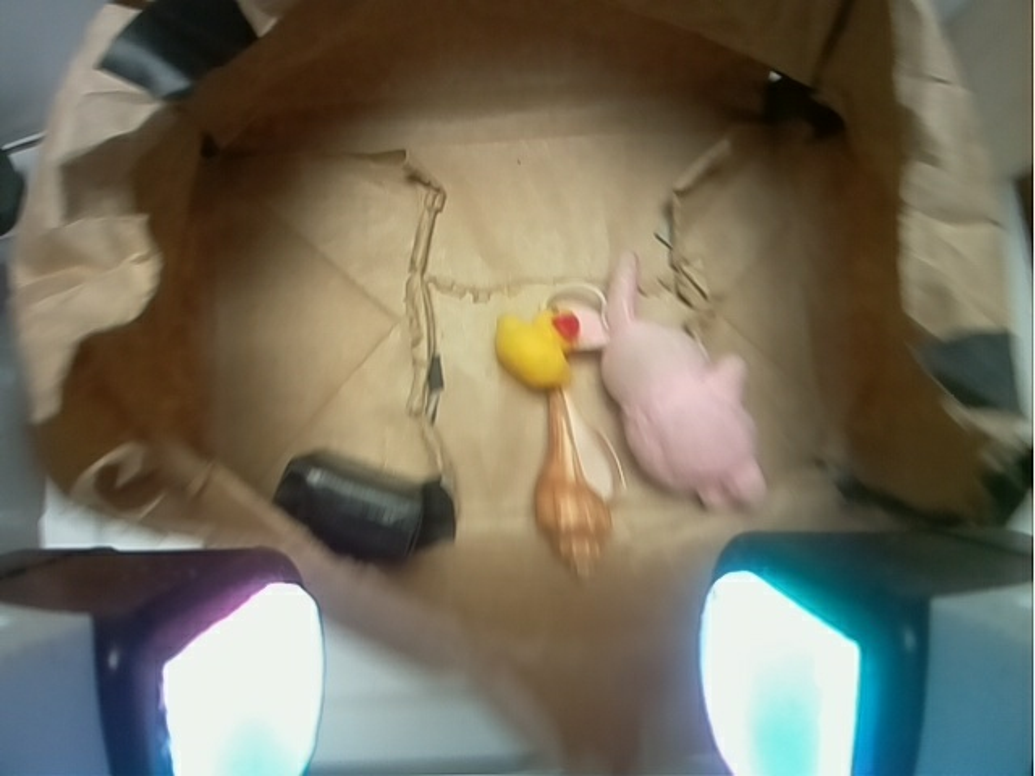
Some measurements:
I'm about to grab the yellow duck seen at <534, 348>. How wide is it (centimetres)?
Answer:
~2.7 centimetres
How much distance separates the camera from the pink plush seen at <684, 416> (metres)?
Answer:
~0.178 metres
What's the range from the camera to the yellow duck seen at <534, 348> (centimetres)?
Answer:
~18.8 centimetres
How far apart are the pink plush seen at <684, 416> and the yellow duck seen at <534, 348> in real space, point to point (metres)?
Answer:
~0.056 metres
